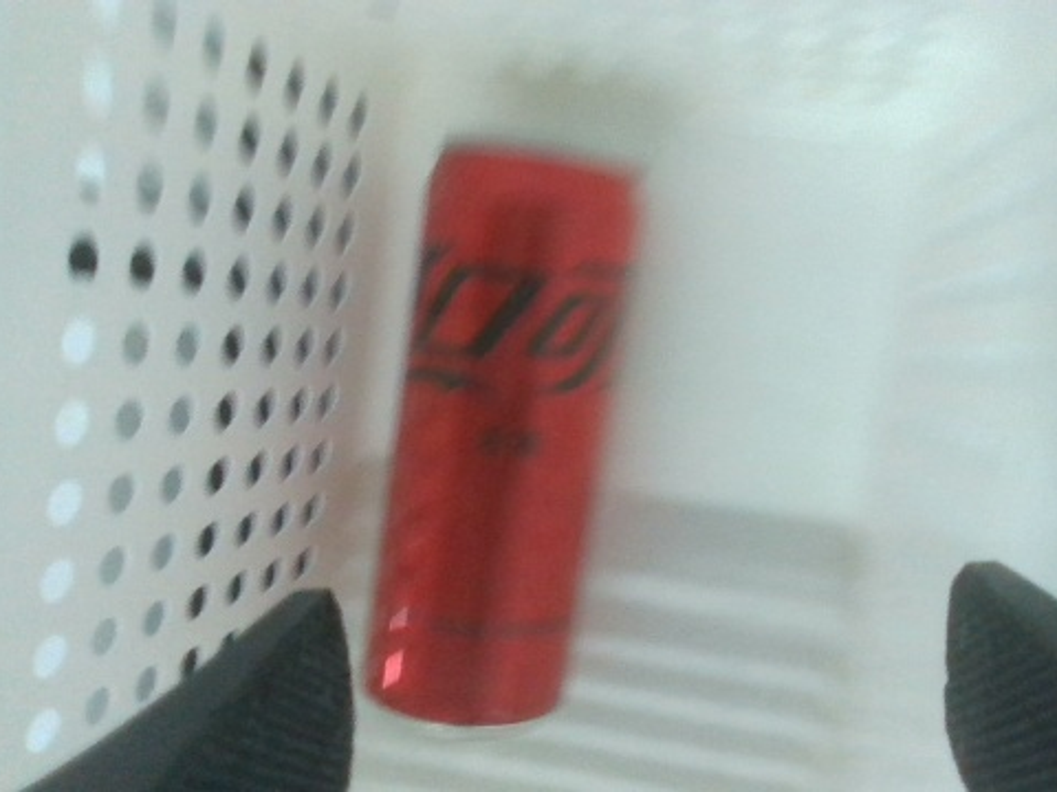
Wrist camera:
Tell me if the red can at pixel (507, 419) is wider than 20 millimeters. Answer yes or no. yes
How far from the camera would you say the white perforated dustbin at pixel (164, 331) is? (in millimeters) around 212 millimeters
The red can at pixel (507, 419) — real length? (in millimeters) around 136 millimeters
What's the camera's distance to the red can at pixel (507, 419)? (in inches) around 9.3 inches
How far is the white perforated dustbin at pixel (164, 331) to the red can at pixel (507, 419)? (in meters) around 0.076 meters
